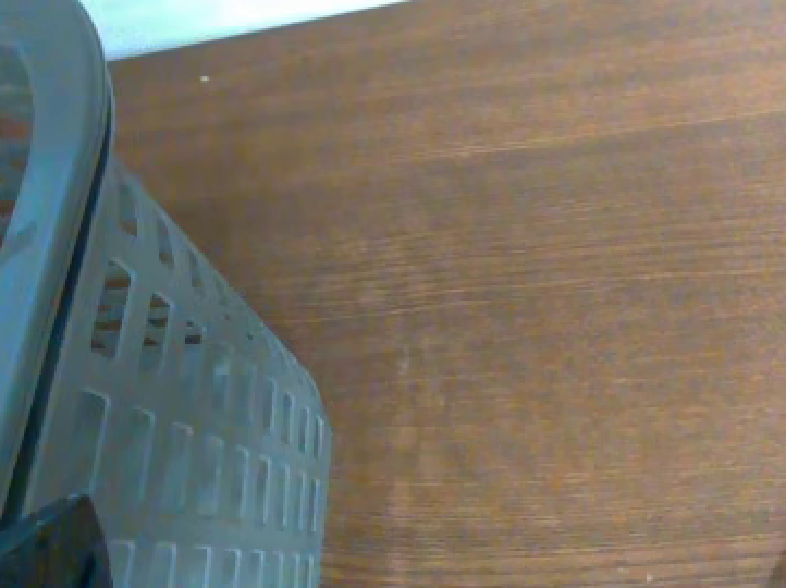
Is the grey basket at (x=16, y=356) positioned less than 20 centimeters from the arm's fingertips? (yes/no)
yes
